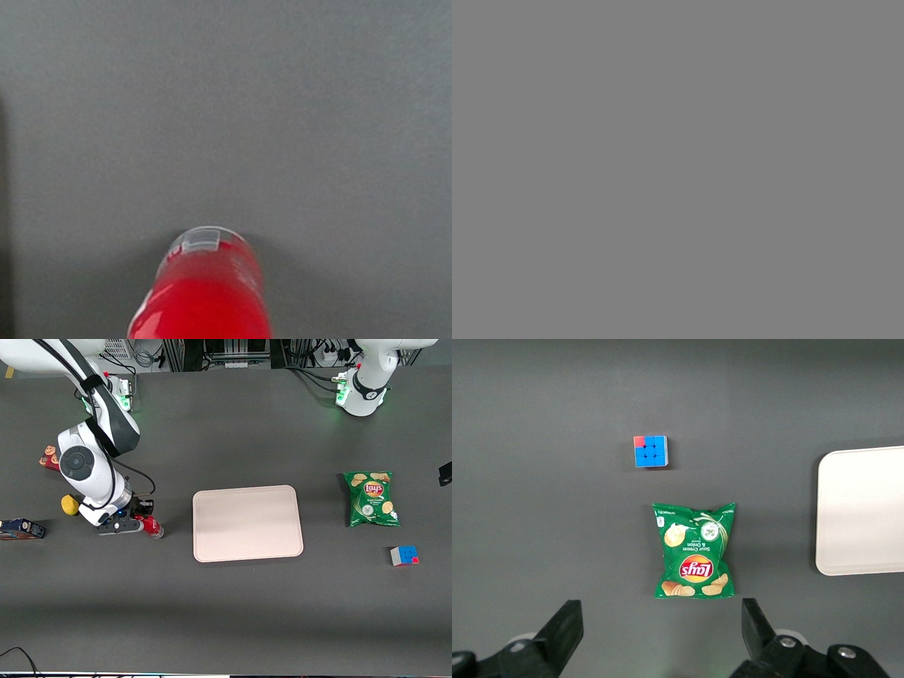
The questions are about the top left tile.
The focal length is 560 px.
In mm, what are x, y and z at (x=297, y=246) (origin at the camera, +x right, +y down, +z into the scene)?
(42, 46, 330)

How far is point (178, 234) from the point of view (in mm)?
330

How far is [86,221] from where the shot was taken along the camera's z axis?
0.331 metres

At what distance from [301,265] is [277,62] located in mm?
119

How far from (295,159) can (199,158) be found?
0.182ft

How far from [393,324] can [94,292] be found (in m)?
0.183

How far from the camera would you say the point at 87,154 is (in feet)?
1.080

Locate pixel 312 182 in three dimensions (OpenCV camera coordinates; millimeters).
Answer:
(50, 8, 328)

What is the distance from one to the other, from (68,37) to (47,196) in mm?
93

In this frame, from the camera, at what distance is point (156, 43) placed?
32.6cm

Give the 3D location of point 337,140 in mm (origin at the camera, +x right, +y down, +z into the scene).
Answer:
(64, -16, 326)

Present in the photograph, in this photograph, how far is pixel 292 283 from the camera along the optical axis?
330mm

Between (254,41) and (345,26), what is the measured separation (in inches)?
2.03

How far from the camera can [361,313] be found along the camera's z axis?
331 mm

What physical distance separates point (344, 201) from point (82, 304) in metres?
0.170

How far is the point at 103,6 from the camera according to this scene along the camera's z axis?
32.5 centimetres

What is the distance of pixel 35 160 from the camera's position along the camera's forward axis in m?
0.330

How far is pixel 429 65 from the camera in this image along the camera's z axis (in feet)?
1.062
